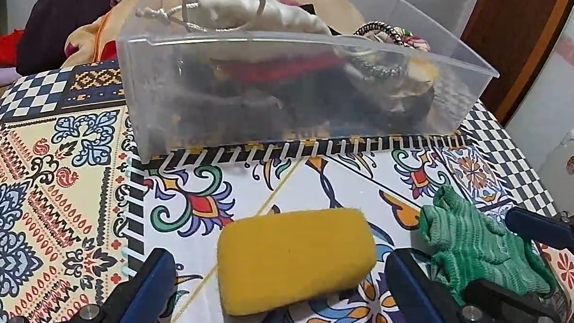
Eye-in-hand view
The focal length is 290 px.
A gripper closing on the yellow sponge seen at (297, 261) needs an opening of about 3cm.
The yellow sponge seen at (297, 261) sits 10cm from the camera.
